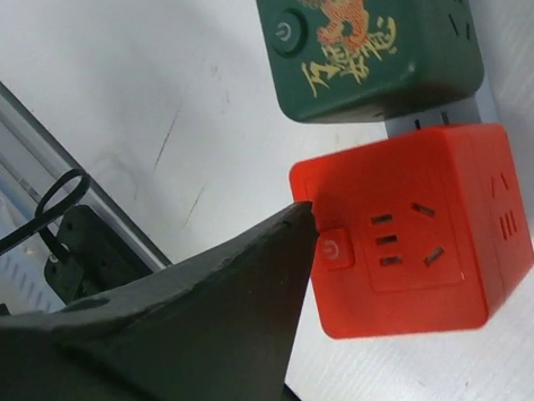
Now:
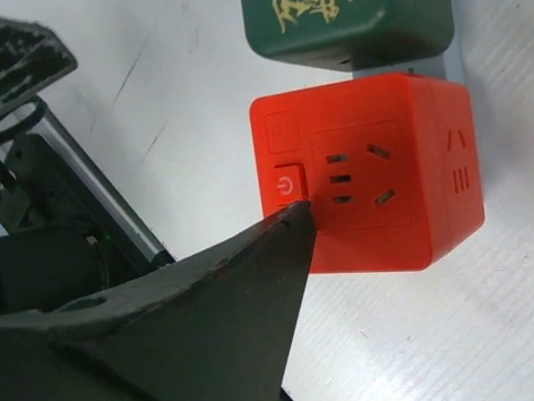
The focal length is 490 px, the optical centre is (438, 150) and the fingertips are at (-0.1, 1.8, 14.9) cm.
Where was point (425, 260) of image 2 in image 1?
[483, 317]
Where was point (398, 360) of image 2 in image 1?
out of view
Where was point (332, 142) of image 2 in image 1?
[374, 203]
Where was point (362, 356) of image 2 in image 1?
out of view
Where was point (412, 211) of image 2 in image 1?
[463, 267]
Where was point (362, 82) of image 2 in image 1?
[399, 140]
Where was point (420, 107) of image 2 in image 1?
[460, 158]
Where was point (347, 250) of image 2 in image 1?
[402, 312]
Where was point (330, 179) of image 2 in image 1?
[376, 241]
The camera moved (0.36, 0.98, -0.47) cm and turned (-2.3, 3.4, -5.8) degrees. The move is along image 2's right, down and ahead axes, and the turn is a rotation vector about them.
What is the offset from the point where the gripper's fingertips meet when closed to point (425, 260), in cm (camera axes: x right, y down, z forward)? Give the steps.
Match in image 1: (483, 317)
Lens distortion: small
With the camera's turn undone = (483, 317) rotated by (2.3, -3.4, 5.8) degrees = (438, 297)
Parallax in y = 297 - 260 = 37 px
Pixels from centre = 297 - 150 = 147 px
Depth = (focal length × move down - pixels from centre × move ahead) / parallax = (490 × 0.98 - 147 × (-0.47)) / 37 = (480.2 - (-69.09)) / 37 = 549.29 / 37 = 14.8 cm
Right of the camera = (x - centre x) × depth / focal length = (425 - 438) × 14.8 / 490 = -0.4 cm
Down from the camera = (y - centre y) × depth / focal length = (260 - 150) × 14.8 / 490 = 3.3 cm
Offset = (right, down, depth) - fingertips = (-0.4, 3.3, 14.8) - (-0.1, 1.8, 14.9) = (-0.3, 1.5, -0.1) cm
Would the fingertips close on that exact spot? yes
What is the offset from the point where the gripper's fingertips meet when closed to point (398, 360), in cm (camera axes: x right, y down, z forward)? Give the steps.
Match in image 1: out of view, so can't triangulate
Estimated depth ≈ 24.7 cm
Right of the camera = (x - centre x) × depth / focal length = (398 - 438) × 24.7 / 490 = -2.0 cm
Down from the camera = (y - centre y) × depth / focal length = (360 - 150) × 24.7 / 490 = 10.6 cm
Offset = (right, down, depth) - fingertips = (-2.0, 10.6, 24.7) - (-0.1, 1.8, 14.9) = (-1.9, 8.8, 9.8) cm
Would the fingertips close on that exact spot? no
